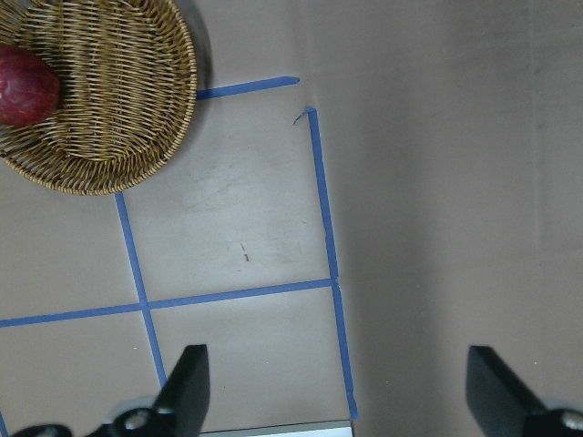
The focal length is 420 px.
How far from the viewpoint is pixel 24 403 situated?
1.820ft

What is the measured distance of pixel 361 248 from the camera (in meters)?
0.495

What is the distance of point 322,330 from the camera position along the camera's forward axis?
518mm

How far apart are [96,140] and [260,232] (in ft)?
0.699

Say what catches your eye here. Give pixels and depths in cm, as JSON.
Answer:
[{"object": "dark red apple", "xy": [25, 86], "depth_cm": 41.8}]

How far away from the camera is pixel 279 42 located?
452mm

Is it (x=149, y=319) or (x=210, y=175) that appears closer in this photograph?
(x=210, y=175)

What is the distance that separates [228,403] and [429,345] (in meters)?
0.266

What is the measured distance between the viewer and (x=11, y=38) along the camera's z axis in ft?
1.471

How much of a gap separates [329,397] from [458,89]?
0.400 metres

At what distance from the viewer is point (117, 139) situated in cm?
47.5

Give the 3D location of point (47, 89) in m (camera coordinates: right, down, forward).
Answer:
(-0.255, -0.132, 0.433)

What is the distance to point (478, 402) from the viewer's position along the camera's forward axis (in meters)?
0.136

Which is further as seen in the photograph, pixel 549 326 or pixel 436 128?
pixel 549 326

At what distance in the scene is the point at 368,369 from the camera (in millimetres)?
527

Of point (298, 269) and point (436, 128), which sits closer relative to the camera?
point (436, 128)

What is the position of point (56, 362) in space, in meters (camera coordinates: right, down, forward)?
(-0.308, 0.187, 0.541)

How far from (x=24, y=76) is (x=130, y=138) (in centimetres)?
11.4
